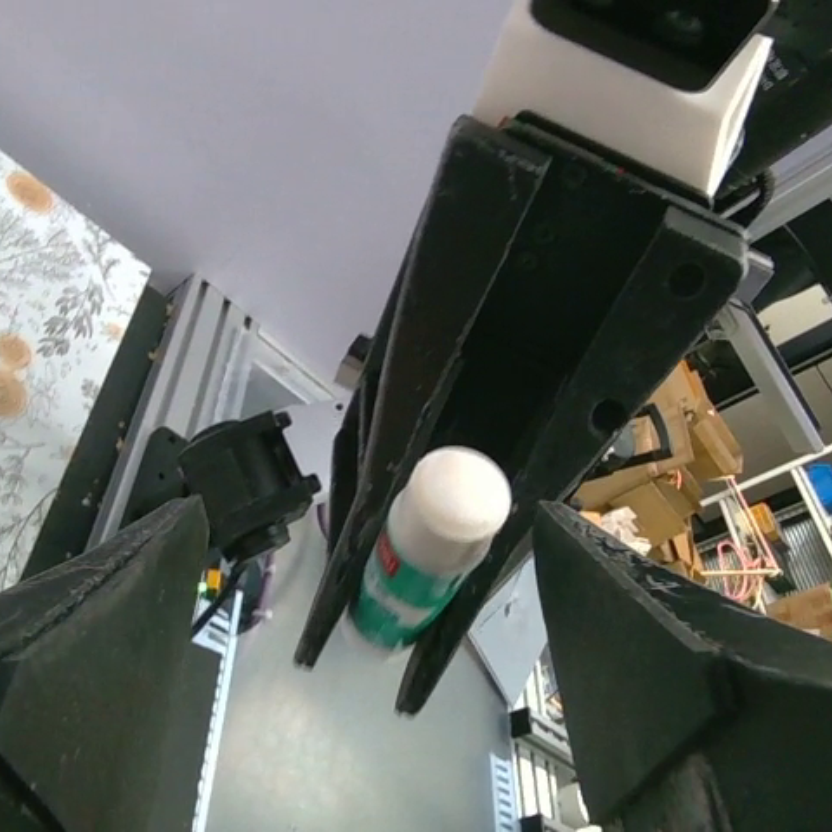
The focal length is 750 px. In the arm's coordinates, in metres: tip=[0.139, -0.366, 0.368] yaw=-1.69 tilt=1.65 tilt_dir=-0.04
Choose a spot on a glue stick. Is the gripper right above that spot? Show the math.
Glue stick: pixel (451, 503)
Going straight down, the gripper lands at: (365, 517)
Offset right in the image ~ -0.005 m, ignoring height (the point only appears right of the landing spot because of the viewpoint)
Offset up in the image ~ -0.014 m
Image right, in the arm's axes = (cos(yaw), sin(yaw)) = (cos(-1.69), sin(-1.69)) = (-0.119, -0.993)
Image up, in the arm's axes = (-sin(yaw), cos(yaw)) = (0.993, -0.119)
Move = offset right * image right + offset up * image up = -0.005 * (-0.119, -0.993) + (-0.014) * (0.993, -0.119) = (-0.013, 0.007) m
Target = tip + move = (0.139, -0.366) + (-0.013, 0.007) = (0.126, -0.359) m
Distance to move = sqrt((-0.013)**2 + 0.007**2) = 0.015 m
Lined up (within 0.02 m)? 0.015 < 0.02, so yes
